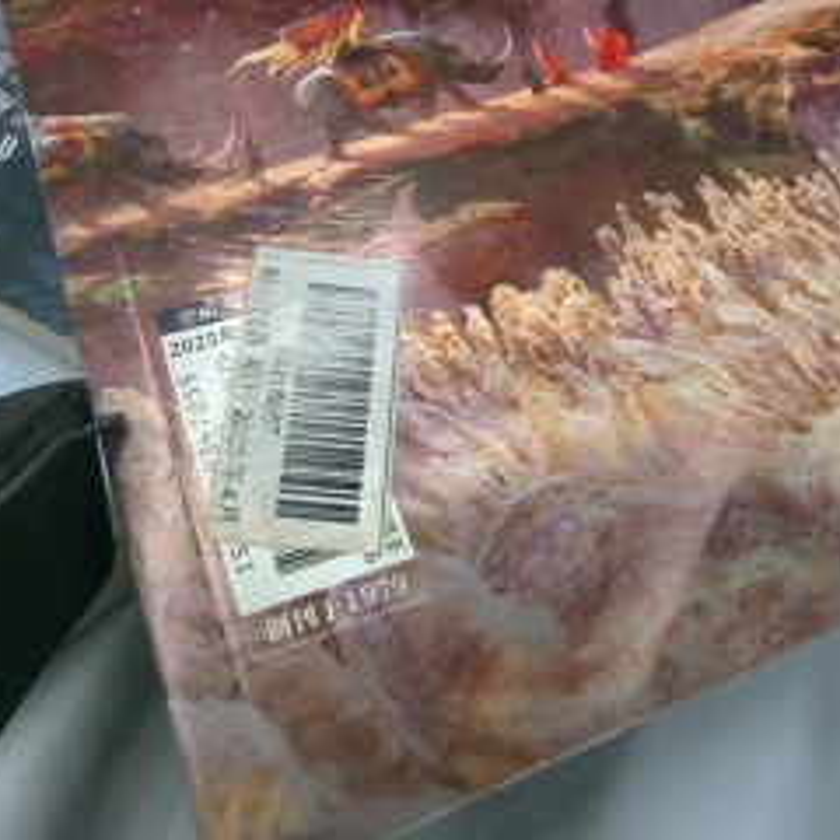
Query: How far back from the lens is the cover at (x=764, y=218)?
[a] 57 mm [b] 103 mm
Result: b
Query: What would you say the width of the barcode sticker at (x=306, y=414) is?
[a] 67 mm [b] 34 mm [c] 17 mm
Result: c
Query: the depth at the barcode sticker at (x=306, y=414)?
[a] 80 mm [b] 174 mm
Result: a
